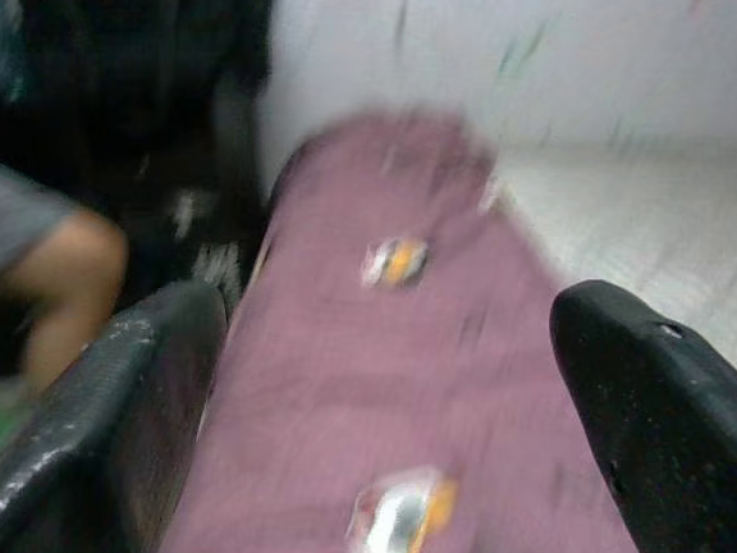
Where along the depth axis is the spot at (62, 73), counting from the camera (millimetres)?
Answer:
About 963 millimetres from the camera.
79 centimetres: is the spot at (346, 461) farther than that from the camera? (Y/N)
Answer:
N
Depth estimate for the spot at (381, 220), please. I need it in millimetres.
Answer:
I'd estimate 930 millimetres.
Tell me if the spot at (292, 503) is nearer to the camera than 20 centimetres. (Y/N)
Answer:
N
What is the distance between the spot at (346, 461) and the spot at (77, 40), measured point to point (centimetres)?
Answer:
Roughly 93.4 centimetres in a straight line.
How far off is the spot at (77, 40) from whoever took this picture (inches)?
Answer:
I'd estimate 36.8 inches.
